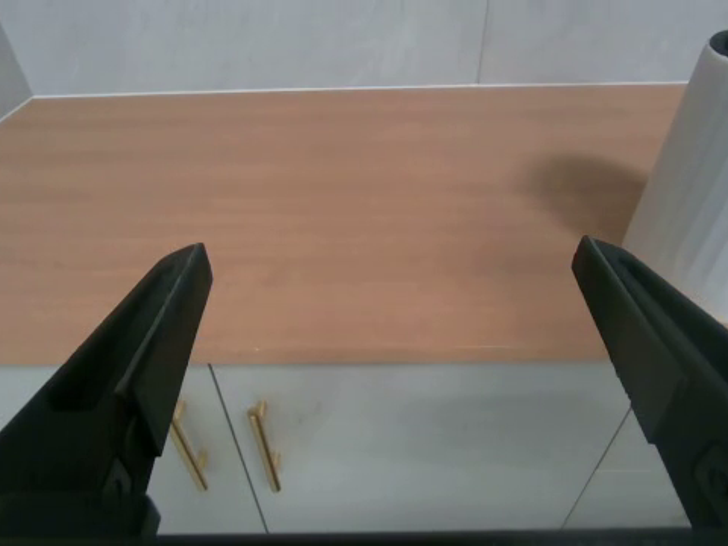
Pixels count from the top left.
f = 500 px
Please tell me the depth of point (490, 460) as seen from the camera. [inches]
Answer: 21.9 in
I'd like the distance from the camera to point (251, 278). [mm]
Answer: 470 mm
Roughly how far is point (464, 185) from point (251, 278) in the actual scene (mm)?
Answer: 289 mm
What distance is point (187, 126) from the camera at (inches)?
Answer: 29.5 in
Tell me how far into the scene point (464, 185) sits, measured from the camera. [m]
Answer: 0.603 m
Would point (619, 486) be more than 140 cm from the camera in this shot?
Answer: no
